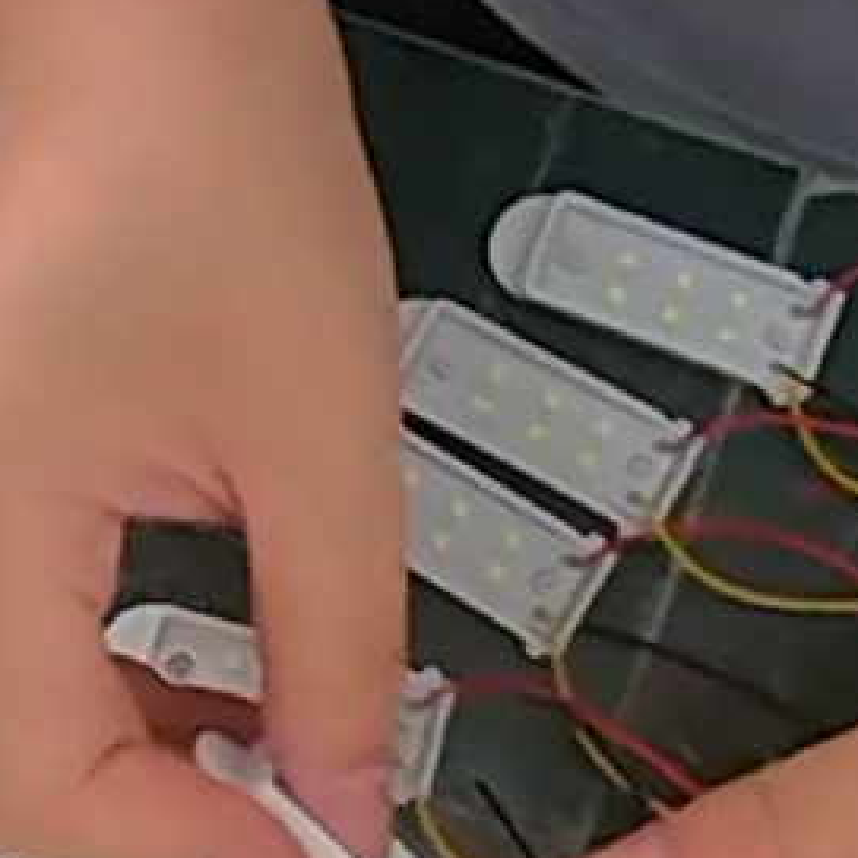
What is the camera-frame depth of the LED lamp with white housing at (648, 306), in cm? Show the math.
Opposite edges: (496, 220), (826, 351)
True size across the line of sight ≈ 6.1 cm
Apparent size = sqrt((826 - 496)^2 + (351 - 220)^2) = 355 px
Focal length ≈ 2000 px
Distance = focal length * true size / apparent size = 2000 * 6.1 / 355 = 34.4 cm
